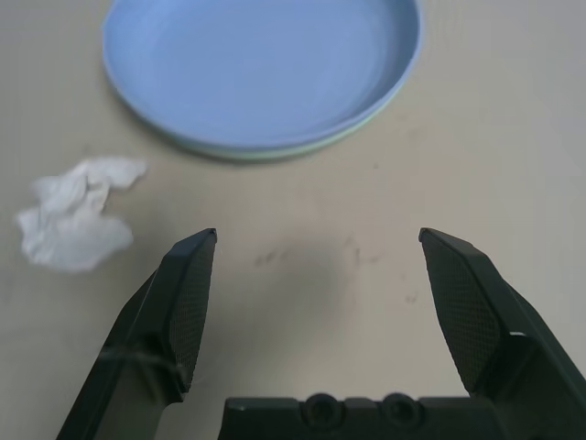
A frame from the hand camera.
Operator: delta depth the point at x=284, y=181 vs the point at x=217, y=423? Use mm. Answer in JSON.
Robot: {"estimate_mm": 47}
Operator: I want the one farther from the camera, the point at x=557, y=64 or the point at x=339, y=246. Answer in JSON.
Robot: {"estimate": "point at x=557, y=64"}
Operator: distance from camera to the point at x=546, y=206? Use mm. Answer in JSON.
Robot: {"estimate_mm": 214}
Operator: How far into the scene is the point at x=24, y=322, counting from the camera? Use mm. Answer in JSON.
Robot: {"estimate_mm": 199}
Operator: Distance of the point at x=566, y=309 from the lens? Use mm. Answer in JSON.
Robot: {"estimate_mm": 193}
